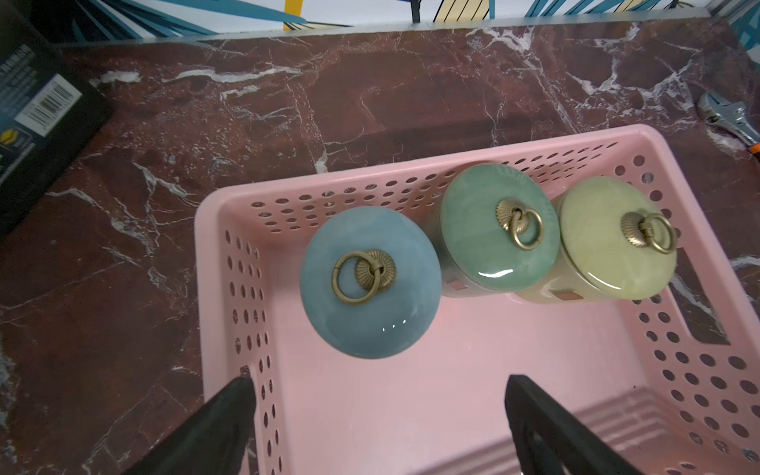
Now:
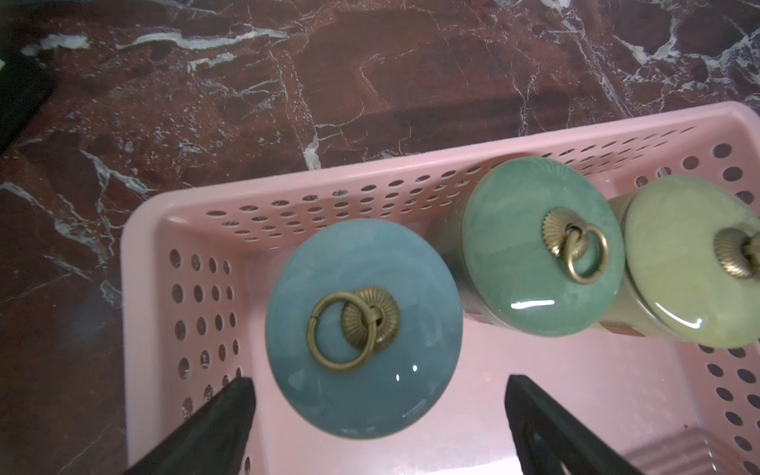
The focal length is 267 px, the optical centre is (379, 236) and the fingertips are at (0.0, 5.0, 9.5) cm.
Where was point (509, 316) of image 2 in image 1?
[475, 275]
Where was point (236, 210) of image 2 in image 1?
[272, 203]
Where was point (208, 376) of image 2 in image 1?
[249, 330]
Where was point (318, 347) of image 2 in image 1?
[339, 288]
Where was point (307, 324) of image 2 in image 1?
[332, 273]
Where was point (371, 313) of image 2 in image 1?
[376, 263]
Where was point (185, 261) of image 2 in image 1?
[232, 240]
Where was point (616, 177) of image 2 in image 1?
[569, 184]
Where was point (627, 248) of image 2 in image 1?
[562, 228]
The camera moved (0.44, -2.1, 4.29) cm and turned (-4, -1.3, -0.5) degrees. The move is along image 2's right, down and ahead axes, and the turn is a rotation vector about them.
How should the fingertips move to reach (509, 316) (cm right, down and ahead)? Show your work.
Same point in image 1: (475, 275)
Lens distortion: small
Without the rotation = (475, 275) rotated by (4, 1.3, 0.5) degrees = (481, 257)
Shift in y = 257 - 316 = -59 px
Pixels from centre = 257 - 236 = 21 px
Depth = (focal length × move down - pixels from centre × move ahead) / shift = (267 × (-2.1) - 21 × 4.29) / (-59) = (-560.7 - 90.09) / (-59) = -650.79 / (-59) = 11.0 cm
Right of the camera ≈ 5.4 cm
Down from the camera ≈ 3.1 cm
From the fingertips = (right, down, depth) - fingertips = (5.4, 3.1, 11.0) - (0.0, 5.0, 9.5) = (5.4, -1.9, 1.5) cm
If I closed now, would that point be between the fingertips? no
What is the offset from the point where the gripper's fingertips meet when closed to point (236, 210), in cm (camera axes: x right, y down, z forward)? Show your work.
Same point in image 1: (272, 203)
Lens distortion: small
Without the rotation = (272, 203) rotated by (4, 1.3, 0.5) degrees = (278, 183)
Shift in x = 278 - 236 = 42 px
Pixels from centre = 278 - 379 = -101 px
Depth = (focal length × move right - pixels from centre × move ahead) / shift = (267 × 0.44 - (-101) × 4.29) / 42 = (117.48 - (-433.29)) / 42 = 550.77 / 42 = 13.1 cm
Right of the camera = (x - centre x) × depth / focal length = (236 - 379) × 13.1 / 267 = -7.0 cm
Down from the camera = (y - centre y) × depth / focal length = (210 - 236) × 13.1 / 267 = -1.3 cm
From the fingertips = (right, down, depth) - fingertips = (-7.0, -1.3, 13.1) - (0.0, 5.0, 9.5) = (-7.0, -6.3, 3.6) cm
If I closed now, would that point be between the fingertips? no
